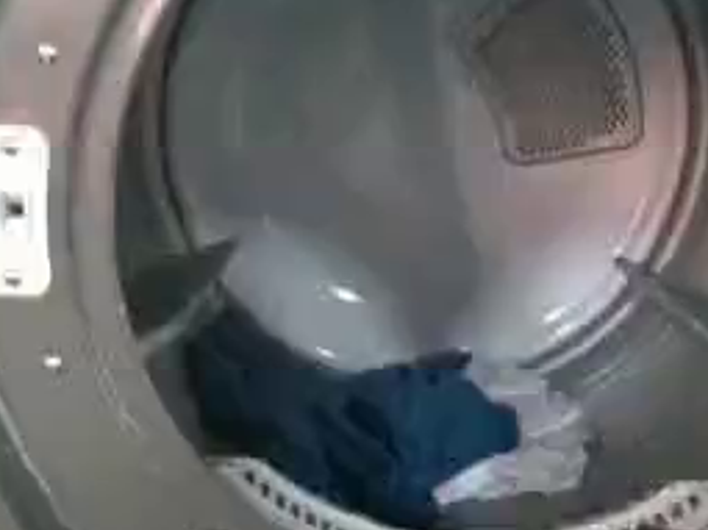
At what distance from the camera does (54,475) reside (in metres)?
0.065

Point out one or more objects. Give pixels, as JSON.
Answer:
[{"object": "clothes", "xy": [359, 439]}]

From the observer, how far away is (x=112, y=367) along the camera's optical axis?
6.4 cm

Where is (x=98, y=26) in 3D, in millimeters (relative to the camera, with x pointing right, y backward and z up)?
(-16, -60, 15)

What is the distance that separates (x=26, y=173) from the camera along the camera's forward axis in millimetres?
61

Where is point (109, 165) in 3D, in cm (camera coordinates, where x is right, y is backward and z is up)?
(-1.6, -6.2, 0.7)

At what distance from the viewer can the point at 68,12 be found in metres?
0.059

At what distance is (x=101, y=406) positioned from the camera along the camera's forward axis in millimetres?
65

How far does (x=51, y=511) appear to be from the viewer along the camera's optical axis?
6.6 cm

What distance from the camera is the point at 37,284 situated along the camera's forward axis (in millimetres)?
63

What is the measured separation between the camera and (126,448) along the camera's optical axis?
2.57 inches
